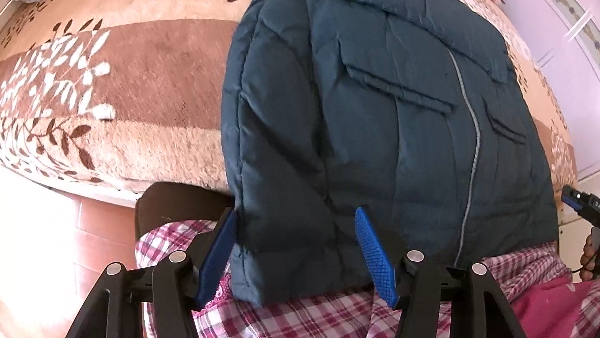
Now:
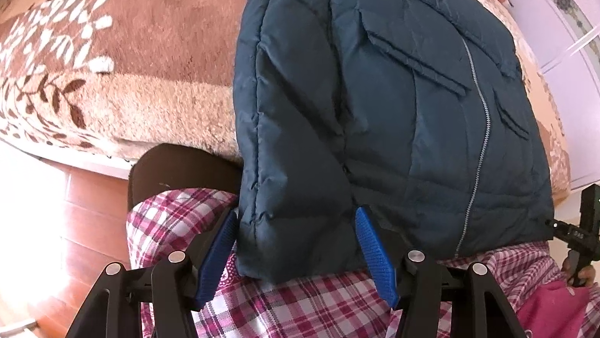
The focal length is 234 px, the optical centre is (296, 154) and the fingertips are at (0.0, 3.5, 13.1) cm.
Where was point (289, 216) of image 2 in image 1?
[273, 249]
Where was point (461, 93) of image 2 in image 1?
[446, 111]
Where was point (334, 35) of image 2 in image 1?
[314, 70]
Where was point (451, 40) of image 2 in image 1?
[436, 56]
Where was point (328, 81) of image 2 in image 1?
[307, 121]
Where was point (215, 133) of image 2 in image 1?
[210, 173]
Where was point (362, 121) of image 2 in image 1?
[342, 154]
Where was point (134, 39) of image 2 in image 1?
[131, 87]
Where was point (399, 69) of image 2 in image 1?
[380, 97]
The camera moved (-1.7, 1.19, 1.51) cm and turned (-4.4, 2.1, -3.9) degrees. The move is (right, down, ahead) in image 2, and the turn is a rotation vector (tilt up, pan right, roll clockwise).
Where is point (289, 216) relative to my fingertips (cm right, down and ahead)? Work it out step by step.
In image 1: (273, 249)
Lens distortion: small
With the camera's turn undone = (273, 249) rotated by (4.4, -2.1, 3.9) degrees = (259, 227)
Disparity in x = 259 - 289 = -30 px
Pixels from centre = 259 - 296 = -37 px
Depth = (focal length · move right - pixels from centre · move ahead) / disparity = (234 · (-1.7) - (-37) · 1.51) / (-30) = (-397.8 - (-55.87)) / (-30) = -341.93 / (-30) = 11.4 cm
Right of the camera = (x - centre x) · depth / focal length = (289 - 296) · 11.4 / 234 = -0.3 cm
Down from the camera = (y - centre y) · depth / focal length = (216 - 154) · 11.4 / 234 = 3.0 cm
From the fingertips = (right, down, depth) - fingertips = (-0.3, 3.0, 11.4) - (0.0, 3.5, 13.1) = (-0.3, -0.5, -1.7) cm
Would the fingertips close on that exact spot? yes
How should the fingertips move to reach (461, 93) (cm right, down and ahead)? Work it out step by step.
In image 1: (446, 111)
Lens distortion: too large to triangulate
Depth ≈ 18.7 cm
Right of the camera ≈ 16.7 cm
Down from the camera ≈ -6.1 cm
From the fingertips = (right, down, depth) - fingertips = (16.7, -6.1, 18.7) - (0.0, 3.5, 13.1) = (16.7, -9.6, 5.6) cm
Would the fingertips close on that exact spot? no
